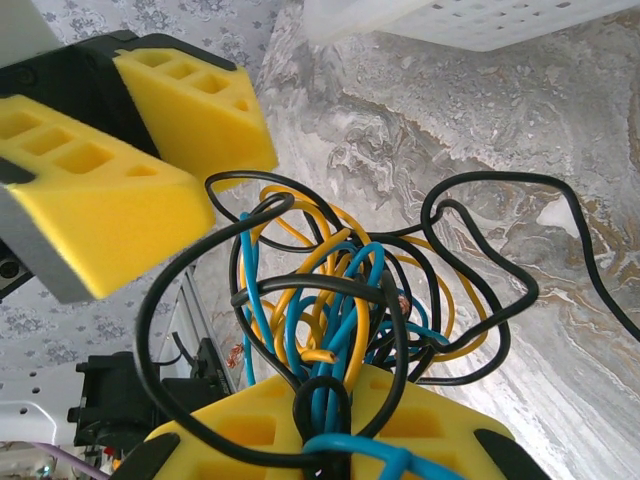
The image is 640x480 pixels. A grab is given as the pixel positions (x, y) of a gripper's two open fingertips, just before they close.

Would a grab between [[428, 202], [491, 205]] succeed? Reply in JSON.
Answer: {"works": true}

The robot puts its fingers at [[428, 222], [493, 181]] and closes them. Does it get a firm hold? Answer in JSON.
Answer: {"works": true}

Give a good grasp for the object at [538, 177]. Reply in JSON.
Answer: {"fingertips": [[437, 209], [478, 185]]}

